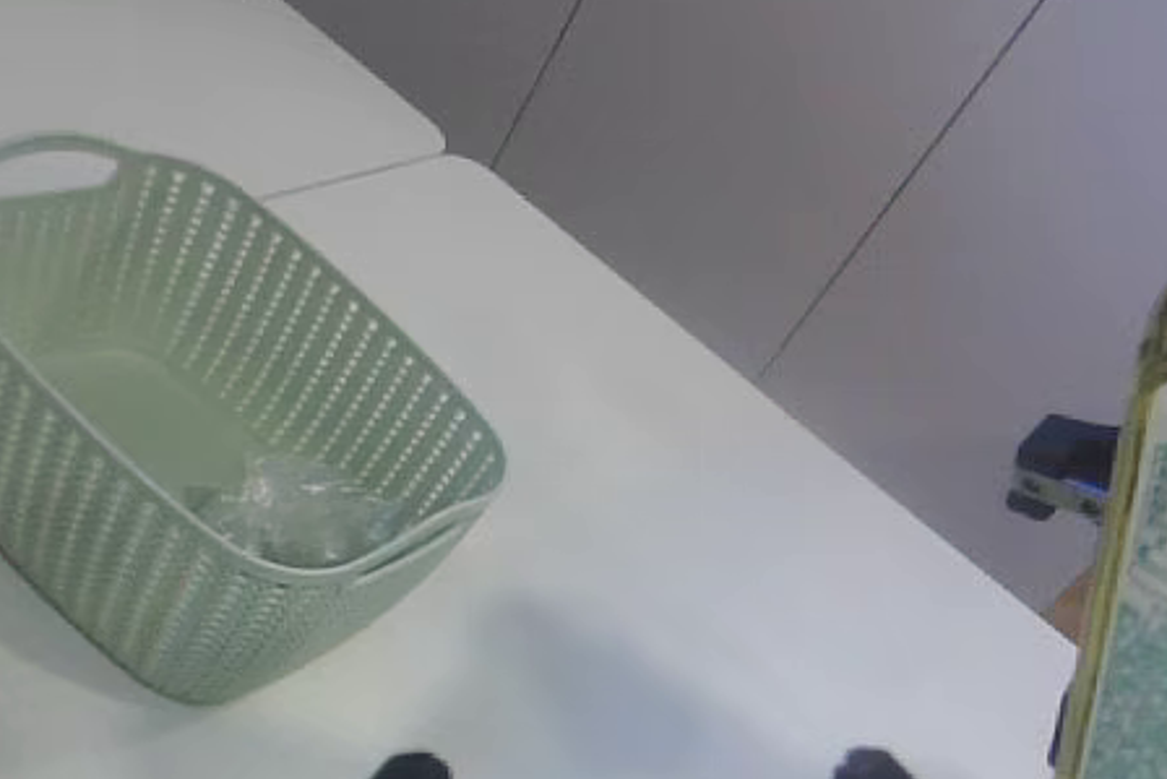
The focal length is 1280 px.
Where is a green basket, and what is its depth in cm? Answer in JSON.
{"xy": [100, 217], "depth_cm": 52.3}
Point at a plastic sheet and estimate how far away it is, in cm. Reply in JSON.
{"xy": [293, 509], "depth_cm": 49.6}
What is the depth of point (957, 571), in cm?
83.0
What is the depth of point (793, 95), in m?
1.31
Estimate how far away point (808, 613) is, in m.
0.70
